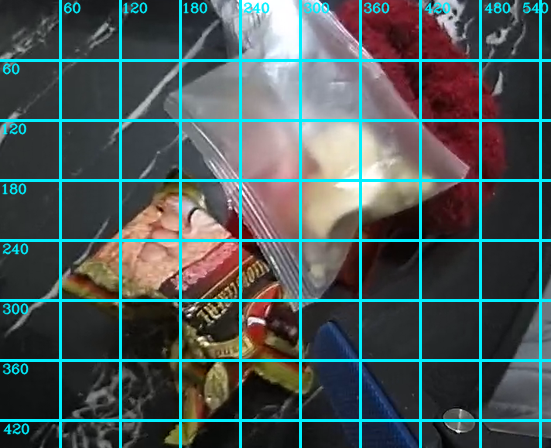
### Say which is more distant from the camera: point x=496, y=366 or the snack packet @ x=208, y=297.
point x=496, y=366

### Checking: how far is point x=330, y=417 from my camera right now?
That's 0.186 metres.

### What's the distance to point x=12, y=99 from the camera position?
About 0.226 metres.

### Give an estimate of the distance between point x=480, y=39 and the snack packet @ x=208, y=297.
Somewhere around 0.215 metres.

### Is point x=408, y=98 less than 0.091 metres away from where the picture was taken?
no

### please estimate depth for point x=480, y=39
Roughly 0.243 metres from the viewpoint.

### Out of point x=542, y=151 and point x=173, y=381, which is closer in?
I'd say point x=173, y=381.

